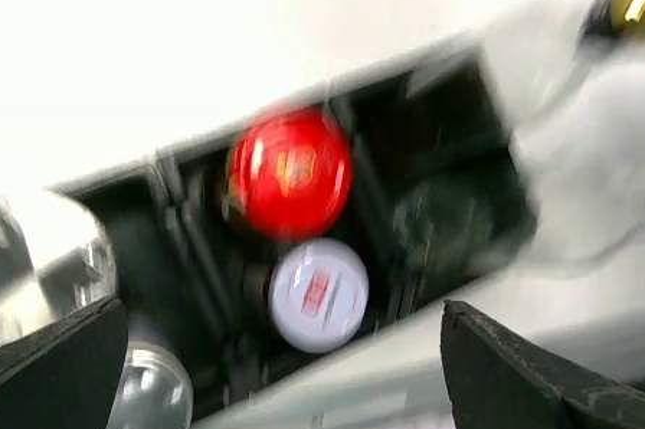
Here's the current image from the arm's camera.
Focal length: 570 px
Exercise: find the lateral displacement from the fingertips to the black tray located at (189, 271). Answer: Left 6.5 centimetres.
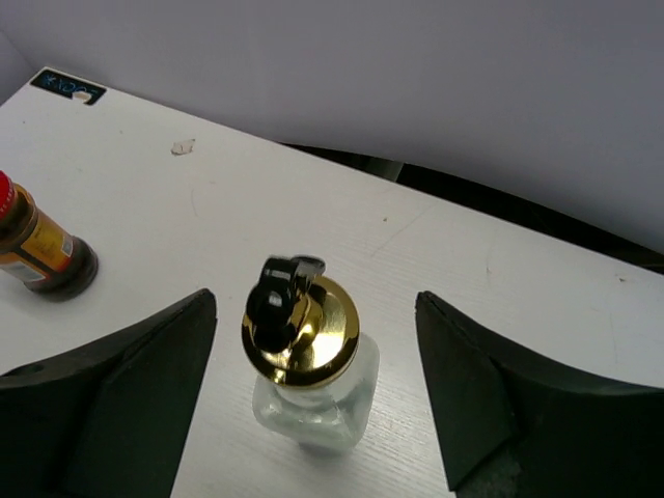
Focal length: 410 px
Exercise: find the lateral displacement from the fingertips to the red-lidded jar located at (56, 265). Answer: Left 24.5 centimetres.
